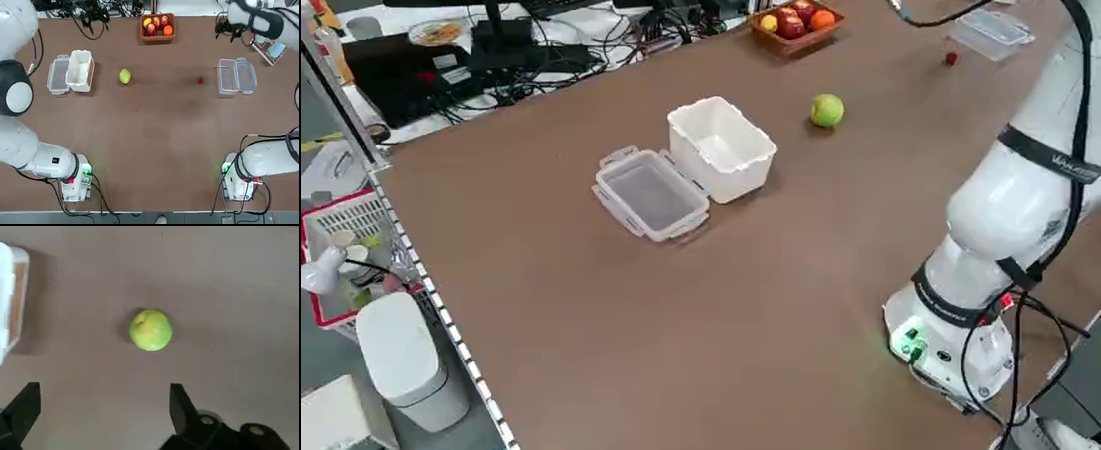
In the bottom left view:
Query: Give your best guess for how wide the green apple seen at <150, 330> is. I need it in centimetres. No need to be exact. Use a full sentence.
Result: The estimated width of the green apple seen at <150, 330> is 8 cm.
Query: How far from the camera would you say the green apple seen at <150, 330> is (centimetres)? No need to be exact. Use a full sentence.
Result: The distance between the camera and the green apple seen at <150, 330> comes out to 43 cm.
